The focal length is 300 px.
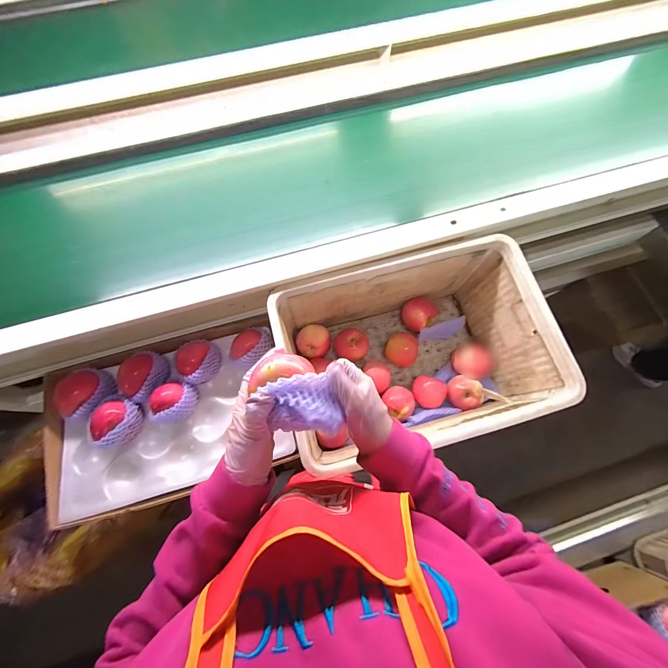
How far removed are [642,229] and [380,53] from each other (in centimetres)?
96.0

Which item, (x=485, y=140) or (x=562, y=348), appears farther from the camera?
(x=485, y=140)

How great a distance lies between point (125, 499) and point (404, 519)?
0.600m

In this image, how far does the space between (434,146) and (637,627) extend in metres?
0.992

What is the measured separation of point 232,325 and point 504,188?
0.804 m

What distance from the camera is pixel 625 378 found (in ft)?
4.402

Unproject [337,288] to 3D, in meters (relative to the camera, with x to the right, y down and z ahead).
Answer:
(0.008, -0.096, 0.633)

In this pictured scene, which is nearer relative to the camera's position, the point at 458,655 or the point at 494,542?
the point at 458,655

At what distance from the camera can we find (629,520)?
82.7 centimetres

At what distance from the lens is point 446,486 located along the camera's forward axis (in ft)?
1.115

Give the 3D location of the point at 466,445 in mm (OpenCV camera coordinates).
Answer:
(543, 455, 1239)

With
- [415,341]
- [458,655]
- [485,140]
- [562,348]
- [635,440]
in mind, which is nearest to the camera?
[458,655]

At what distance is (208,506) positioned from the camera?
0.321 meters

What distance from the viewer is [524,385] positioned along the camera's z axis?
0.669 metres

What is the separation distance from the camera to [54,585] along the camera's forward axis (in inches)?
30.28

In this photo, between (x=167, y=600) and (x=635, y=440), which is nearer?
(x=167, y=600)

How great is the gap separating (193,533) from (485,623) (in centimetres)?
26.6

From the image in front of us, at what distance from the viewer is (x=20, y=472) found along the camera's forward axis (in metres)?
0.848

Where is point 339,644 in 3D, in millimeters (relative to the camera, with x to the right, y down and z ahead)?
(4, 195, 190)

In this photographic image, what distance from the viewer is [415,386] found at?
730mm

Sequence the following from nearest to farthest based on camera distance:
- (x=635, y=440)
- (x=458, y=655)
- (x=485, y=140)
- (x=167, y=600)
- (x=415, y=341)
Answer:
1. (x=458, y=655)
2. (x=167, y=600)
3. (x=415, y=341)
4. (x=485, y=140)
5. (x=635, y=440)

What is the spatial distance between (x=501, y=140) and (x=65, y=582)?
161.7cm

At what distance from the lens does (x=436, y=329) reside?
0.807 metres
